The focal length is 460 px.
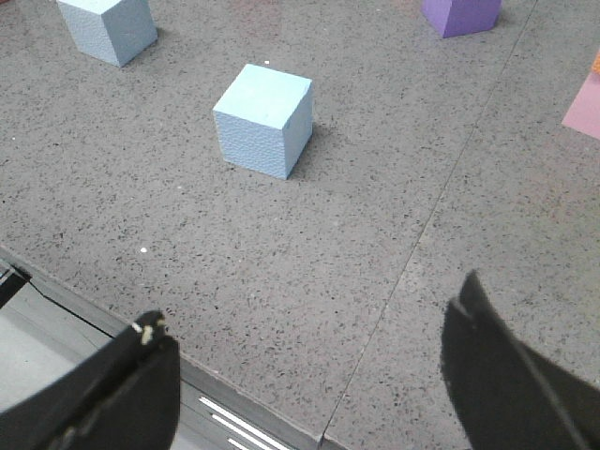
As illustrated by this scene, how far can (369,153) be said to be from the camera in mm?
405

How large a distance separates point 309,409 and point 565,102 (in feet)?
1.211

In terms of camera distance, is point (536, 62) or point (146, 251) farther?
point (536, 62)

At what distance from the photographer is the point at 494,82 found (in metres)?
0.458

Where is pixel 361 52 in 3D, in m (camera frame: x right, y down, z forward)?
(0.068, -0.171, 0.489)

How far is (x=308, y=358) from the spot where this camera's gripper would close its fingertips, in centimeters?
19.4

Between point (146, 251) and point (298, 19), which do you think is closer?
point (146, 251)

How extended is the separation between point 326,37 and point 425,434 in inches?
15.73

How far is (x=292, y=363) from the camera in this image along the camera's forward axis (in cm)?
29.9

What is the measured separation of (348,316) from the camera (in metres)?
0.317

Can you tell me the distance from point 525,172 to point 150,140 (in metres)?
0.326

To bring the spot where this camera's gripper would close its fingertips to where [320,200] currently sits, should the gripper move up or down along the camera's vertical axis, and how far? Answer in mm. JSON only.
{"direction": "up", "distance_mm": 43}

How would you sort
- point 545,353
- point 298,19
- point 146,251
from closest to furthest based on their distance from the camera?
point 545,353 < point 146,251 < point 298,19

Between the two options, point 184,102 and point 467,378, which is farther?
point 184,102

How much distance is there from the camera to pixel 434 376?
0.962ft

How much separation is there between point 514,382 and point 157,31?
1.733 ft

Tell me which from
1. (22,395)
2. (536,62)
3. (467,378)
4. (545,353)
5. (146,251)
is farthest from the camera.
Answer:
(22,395)

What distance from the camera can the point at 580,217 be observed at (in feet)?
1.192

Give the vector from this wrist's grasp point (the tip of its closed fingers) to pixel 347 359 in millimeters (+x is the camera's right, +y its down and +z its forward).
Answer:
(30, 62, 183)

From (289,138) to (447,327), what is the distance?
0.269 metres

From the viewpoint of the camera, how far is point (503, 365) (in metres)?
0.084

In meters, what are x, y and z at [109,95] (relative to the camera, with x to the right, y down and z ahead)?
(-0.183, -0.116, 0.453)

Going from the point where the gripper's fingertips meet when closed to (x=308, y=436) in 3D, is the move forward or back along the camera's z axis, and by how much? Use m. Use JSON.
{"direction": "forward", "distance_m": 0.160}

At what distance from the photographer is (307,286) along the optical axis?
0.330m

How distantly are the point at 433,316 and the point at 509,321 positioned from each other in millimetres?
50

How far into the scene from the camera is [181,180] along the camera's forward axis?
38.9 cm

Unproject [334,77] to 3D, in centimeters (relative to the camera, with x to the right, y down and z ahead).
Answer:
(3.7, -13.8, 46.6)
